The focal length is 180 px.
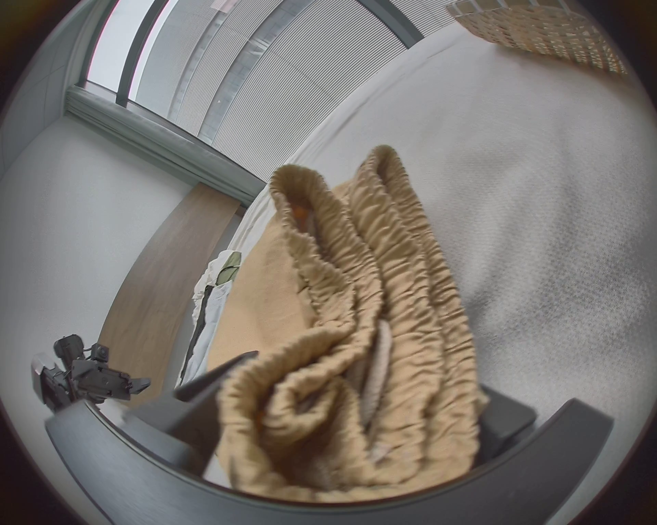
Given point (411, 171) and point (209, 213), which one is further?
point (209, 213)

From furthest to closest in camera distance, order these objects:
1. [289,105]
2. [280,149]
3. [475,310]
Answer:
[280,149], [289,105], [475,310]

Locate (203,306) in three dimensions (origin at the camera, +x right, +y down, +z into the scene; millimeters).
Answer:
(-372, 129, 457)

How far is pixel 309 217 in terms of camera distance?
0.09 metres

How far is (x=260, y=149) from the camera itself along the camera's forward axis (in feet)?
3.58

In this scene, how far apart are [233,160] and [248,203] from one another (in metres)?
0.37

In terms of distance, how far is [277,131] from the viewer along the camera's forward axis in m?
0.99

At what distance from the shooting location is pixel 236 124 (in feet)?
3.08

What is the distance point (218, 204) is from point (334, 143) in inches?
48.71

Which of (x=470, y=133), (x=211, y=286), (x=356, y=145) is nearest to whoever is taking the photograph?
(x=470, y=133)

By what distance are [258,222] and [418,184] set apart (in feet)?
1.77

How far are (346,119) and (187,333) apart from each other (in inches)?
43.73

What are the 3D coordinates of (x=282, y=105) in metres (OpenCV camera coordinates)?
(-0.278, -0.982, 0.859)

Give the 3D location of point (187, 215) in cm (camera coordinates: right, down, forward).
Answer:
(-95.2, -32.4, 99.2)

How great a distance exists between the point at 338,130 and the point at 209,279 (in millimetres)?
619

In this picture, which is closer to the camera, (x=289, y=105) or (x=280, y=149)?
(x=289, y=105)

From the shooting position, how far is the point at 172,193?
1.02 metres

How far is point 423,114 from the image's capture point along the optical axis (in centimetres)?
12.7

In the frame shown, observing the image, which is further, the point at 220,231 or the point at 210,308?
the point at 220,231

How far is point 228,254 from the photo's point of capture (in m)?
0.57

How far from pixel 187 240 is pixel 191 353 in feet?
2.77

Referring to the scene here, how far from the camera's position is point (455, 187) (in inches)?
3.01

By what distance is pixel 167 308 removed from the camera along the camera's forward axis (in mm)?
716
